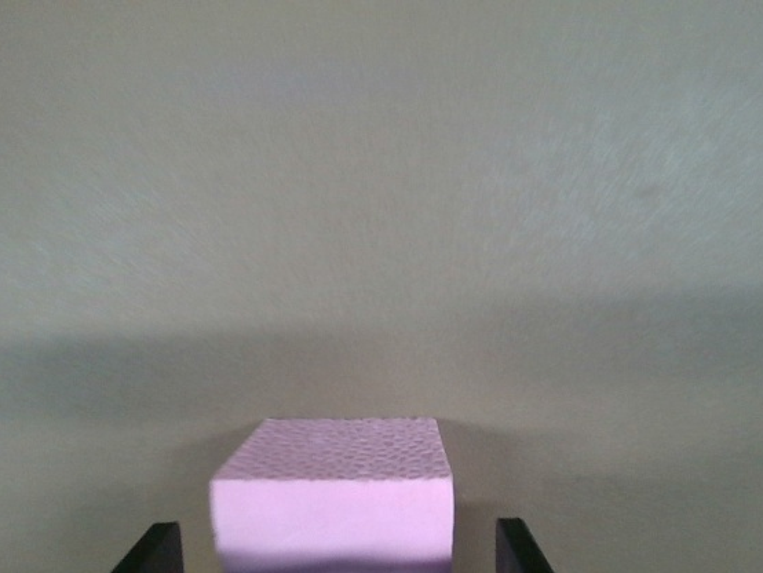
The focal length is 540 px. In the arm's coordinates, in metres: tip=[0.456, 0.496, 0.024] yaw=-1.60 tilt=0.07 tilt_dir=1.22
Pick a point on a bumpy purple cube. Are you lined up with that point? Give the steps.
Bumpy purple cube: pixel (332, 537)
Spot straight below the gripper: (341, 526)
Gap right in the picture ≈ 0.003 m
Gap up in the picture ≈ 0.015 m (as if seen from straight overhead; perspective puts the point's pixel below the landing spot)
Picture right, in the arm's axes = (cos(yaw), sin(yaw)) = (cos(-1.60), sin(-1.60)) = (-0.029, -1.000)
Picture up, in the arm's axes = (-sin(yaw), cos(yaw)) = (1.000, -0.029)
Move = gap right * picture right + gap up * picture up = 0.003 * (-0.029, -1.000) + 0.015 * (1.000, -0.029) = (0.015, -0.003) m
New position = tip + move = (0.456, 0.496) + (0.015, -0.003) = (0.471, 0.493) m
Distance to move = sqrt(0.015^2 + (-0.003)^2) = 0.015 m
Lined up (within 0.02 m)? 0.015 < 0.02, so yes
